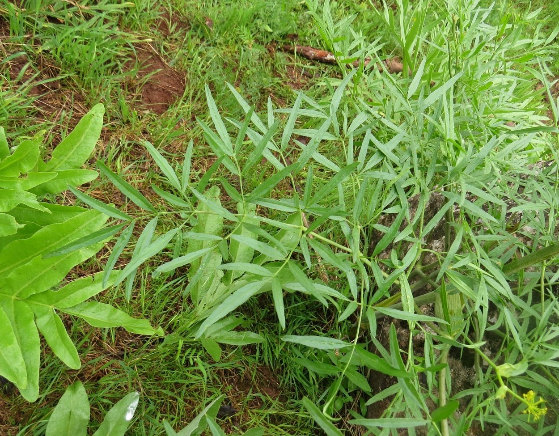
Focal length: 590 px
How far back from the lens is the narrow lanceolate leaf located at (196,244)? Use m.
approximately 0.745 m

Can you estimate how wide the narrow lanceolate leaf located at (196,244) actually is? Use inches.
approximately 1.4 in

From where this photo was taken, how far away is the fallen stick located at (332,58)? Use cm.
approximately 113.1 cm

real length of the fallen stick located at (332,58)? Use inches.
approximately 9.9 in

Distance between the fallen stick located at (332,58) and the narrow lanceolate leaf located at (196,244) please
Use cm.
approximately 55.3 cm

